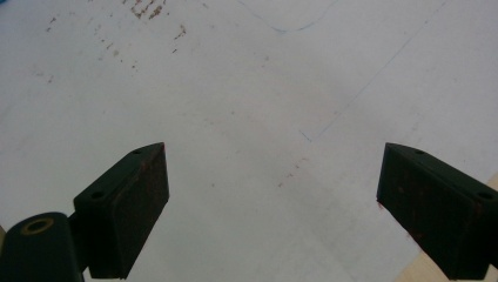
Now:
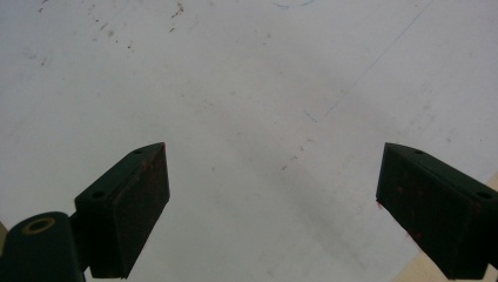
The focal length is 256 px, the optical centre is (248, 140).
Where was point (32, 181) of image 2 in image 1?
[38, 195]
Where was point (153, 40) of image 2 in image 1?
[156, 60]
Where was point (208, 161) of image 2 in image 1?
[208, 177]
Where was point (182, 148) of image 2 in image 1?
[184, 165]
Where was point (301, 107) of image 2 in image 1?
[297, 127]
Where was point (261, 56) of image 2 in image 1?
[259, 78]
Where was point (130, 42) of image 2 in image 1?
[135, 62]
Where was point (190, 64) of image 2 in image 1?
[192, 84]
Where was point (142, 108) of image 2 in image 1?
[146, 126]
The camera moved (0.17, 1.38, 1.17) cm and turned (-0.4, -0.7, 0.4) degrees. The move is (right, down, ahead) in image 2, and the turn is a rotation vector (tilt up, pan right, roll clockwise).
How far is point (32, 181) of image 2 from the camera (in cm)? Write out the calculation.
In image 1: (38, 195)
Lens distortion: small
Corrected for the turn = (38, 195) rotated by (0.4, 0.7, -0.4) degrees = (44, 194)
Disparity in y = 194 - 181 = 13 px
Pixels from centre = 194 - 140 = 54 px
Depth = (focal length * move down - pixels from centre * move ahead) / disparity = (256 * 1.38 - 54 * 1.17) / 13 = (353.28 - 63.18) / 13 = 290.1 / 13 = 22.3 cm
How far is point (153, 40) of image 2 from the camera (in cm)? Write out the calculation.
In image 1: (156, 60)
Lens distortion: small
Corrected for the turn = (156, 60) rotated by (0.4, 0.7, -0.4) degrees = (159, 59)
Disparity in y = 59 - 40 = 19 px
Pixels from centre = 59 - 140 = -81 px
Depth = (focal length * move down - pixels from centre * move ahead) / disparity = (256 * 1.38 - (-81) * 1.17) / 19 = (353.28 - (-94.77)) / 19 = 448.05 / 19 = 23.6 cm
